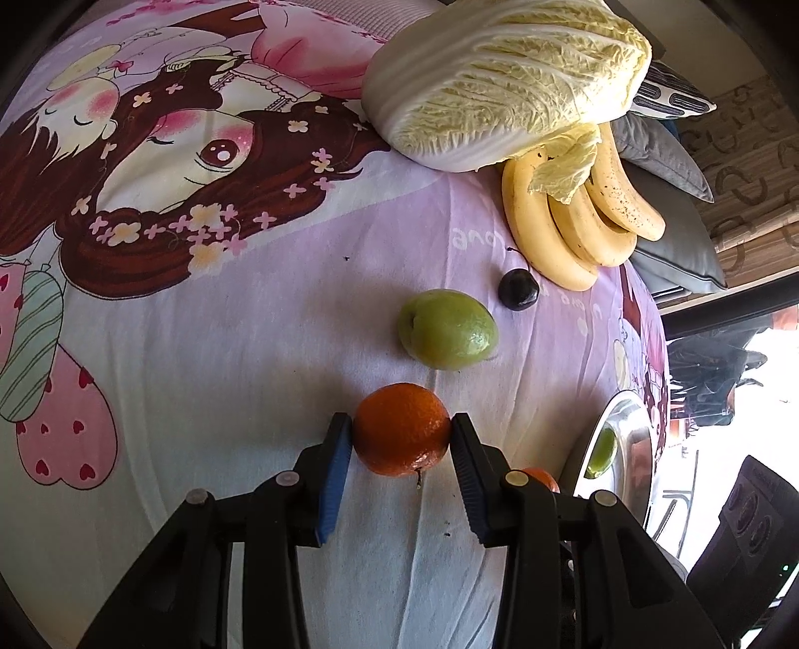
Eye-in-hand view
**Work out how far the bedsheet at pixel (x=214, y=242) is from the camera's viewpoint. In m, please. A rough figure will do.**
Roughly 0.11 m from the viewpoint.

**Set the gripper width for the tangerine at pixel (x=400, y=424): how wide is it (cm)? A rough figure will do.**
I'd say 4 cm.

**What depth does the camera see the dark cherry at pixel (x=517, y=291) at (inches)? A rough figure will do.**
I'd say 7 in.

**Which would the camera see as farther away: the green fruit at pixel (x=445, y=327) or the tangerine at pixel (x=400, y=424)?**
The more distant is the green fruit.

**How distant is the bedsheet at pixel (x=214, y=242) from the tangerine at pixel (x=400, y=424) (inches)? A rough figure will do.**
It's about 4 in.

